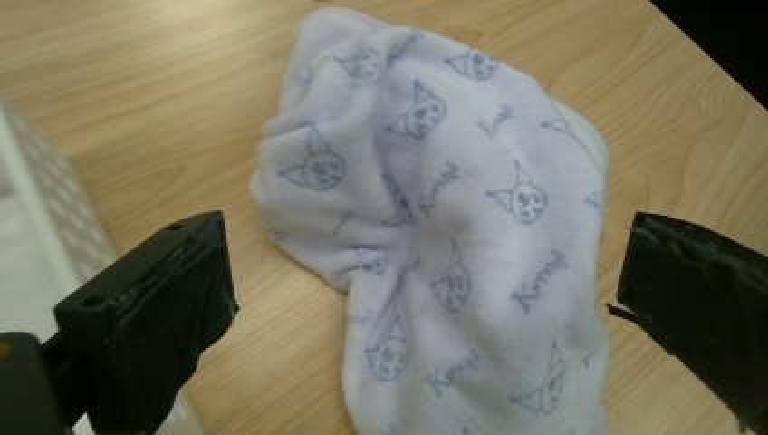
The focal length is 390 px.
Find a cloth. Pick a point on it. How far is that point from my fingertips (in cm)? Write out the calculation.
Where the fingertips would meet: pixel (417, 243), depth ~ 11.4 cm
Cloth: pixel (453, 218), depth ~ 16.4 cm
Ahead = object depth - fingertip depth = 16.4 - 11.4 = 5.0 cm
Right of the fingertips ~ 1.9 cm
Down from the fingertips ~ -0.7 cm
Straight-line distance = sqrt(ahead**2 + right**2 + down**2) = sqrt(5.0**2 + 1.9**2 + (-0.7)**2) = 5.4 cm
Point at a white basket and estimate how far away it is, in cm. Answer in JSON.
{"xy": [44, 218], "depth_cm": 12.2}
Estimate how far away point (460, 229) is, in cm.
16.2
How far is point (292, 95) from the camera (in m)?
0.199
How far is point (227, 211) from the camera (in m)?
0.215
